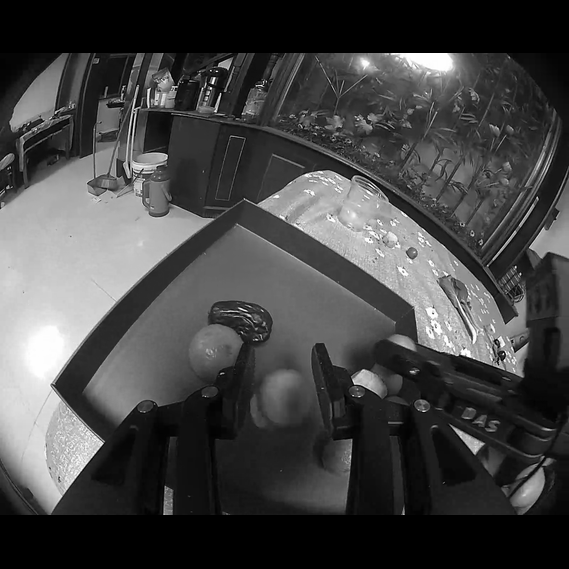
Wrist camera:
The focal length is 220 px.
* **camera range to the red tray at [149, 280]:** 12.7 cm
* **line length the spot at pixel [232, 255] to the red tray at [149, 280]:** 9.1 cm
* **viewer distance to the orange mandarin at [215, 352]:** 11.5 cm
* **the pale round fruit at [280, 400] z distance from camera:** 11.1 cm
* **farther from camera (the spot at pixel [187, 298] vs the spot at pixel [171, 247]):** The spot at pixel [171, 247]
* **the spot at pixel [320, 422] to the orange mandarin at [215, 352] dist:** 9.4 cm
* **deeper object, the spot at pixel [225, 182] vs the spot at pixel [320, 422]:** The spot at pixel [225, 182]
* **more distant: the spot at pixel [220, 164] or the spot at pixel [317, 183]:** The spot at pixel [220, 164]
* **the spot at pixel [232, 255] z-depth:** 20.4 cm
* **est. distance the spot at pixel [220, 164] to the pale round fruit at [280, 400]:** 145.5 cm
